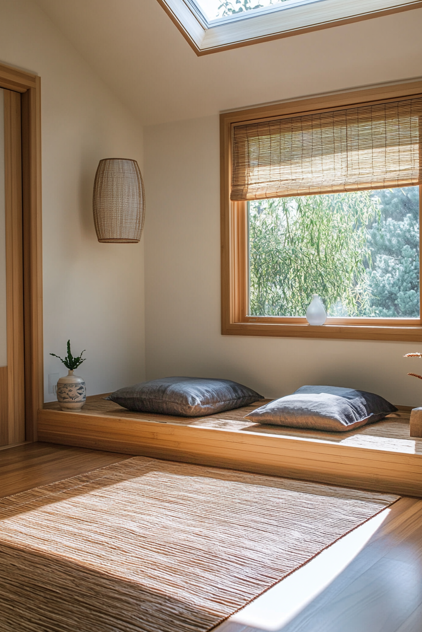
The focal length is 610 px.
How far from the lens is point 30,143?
3.74 m

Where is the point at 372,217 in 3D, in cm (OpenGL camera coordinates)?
(103, 63, -386)

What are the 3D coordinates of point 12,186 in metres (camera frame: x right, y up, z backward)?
(-1.22, 0.79, -3.72)

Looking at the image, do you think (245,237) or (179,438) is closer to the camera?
(179,438)

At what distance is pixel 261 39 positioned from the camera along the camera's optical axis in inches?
142

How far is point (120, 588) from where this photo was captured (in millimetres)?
1804

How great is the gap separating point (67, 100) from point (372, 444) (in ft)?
9.52

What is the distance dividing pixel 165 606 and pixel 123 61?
3492 millimetres

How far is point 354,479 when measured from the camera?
2.77 meters

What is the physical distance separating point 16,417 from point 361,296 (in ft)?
7.56

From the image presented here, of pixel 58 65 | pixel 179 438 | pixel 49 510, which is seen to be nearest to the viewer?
pixel 49 510

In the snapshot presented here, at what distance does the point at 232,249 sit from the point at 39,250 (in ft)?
4.30

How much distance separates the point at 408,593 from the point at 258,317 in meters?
2.61

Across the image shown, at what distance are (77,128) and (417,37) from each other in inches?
86.0

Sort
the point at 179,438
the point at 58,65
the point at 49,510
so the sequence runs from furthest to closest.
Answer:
1. the point at 58,65
2. the point at 179,438
3. the point at 49,510

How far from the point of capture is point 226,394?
12.3 feet

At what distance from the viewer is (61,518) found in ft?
7.86

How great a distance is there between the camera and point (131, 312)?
15.0 feet

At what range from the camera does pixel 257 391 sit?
13.8 feet

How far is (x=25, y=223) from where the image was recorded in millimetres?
3778

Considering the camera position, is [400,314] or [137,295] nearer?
[400,314]

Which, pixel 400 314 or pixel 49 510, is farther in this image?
pixel 400 314

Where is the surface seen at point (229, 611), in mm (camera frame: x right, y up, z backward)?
(52, -814, -1670)
